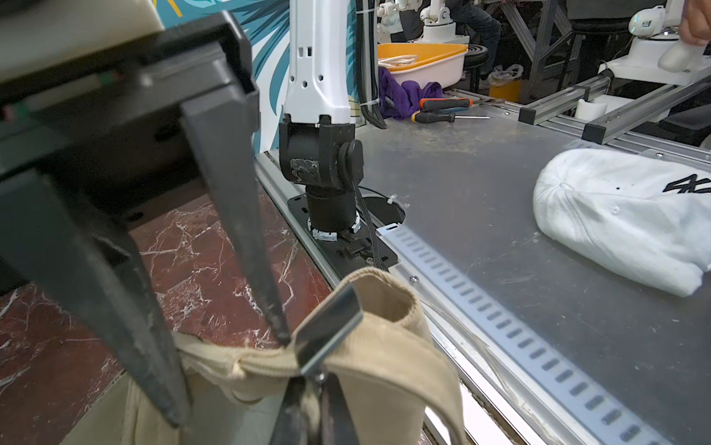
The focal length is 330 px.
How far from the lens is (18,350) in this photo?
1.048 ft

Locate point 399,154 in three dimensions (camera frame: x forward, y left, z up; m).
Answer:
(0.626, -0.078, 0.120)

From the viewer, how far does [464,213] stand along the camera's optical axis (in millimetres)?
471

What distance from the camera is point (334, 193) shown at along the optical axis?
39.1cm

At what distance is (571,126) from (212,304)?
2.249ft

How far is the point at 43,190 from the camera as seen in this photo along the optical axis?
0.251ft

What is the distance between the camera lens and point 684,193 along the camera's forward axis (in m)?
0.405

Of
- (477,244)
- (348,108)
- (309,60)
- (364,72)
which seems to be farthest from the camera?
(364,72)

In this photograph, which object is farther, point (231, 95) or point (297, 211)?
point (297, 211)

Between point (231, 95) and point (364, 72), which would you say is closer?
point (231, 95)

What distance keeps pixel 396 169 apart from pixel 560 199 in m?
0.244

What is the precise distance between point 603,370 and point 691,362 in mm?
65

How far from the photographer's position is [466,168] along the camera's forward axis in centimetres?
56.3

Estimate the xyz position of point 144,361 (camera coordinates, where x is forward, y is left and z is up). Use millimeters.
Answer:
(90, 60, -37)

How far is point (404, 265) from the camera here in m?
0.399

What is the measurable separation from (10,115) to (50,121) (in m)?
0.010

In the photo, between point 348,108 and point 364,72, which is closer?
point 348,108

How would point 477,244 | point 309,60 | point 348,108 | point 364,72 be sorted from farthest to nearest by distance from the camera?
point 364,72 > point 477,244 > point 348,108 > point 309,60

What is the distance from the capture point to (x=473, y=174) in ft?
1.805

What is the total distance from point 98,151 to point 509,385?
314 millimetres

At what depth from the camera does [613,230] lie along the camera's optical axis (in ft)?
1.187

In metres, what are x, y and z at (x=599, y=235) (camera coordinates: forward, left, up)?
(0.369, -0.241, -0.010)

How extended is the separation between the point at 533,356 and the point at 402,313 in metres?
0.242
